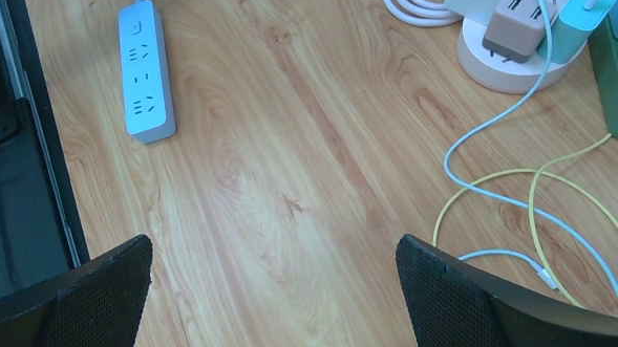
**Question:** I want to know how far the teal plug is from the camera. Round it.
**Answer:** 30 cm.

**Question:** State the lateral offset of the teal plug with respect to the gripper tips. Round it.
**Answer:** 22 cm right.

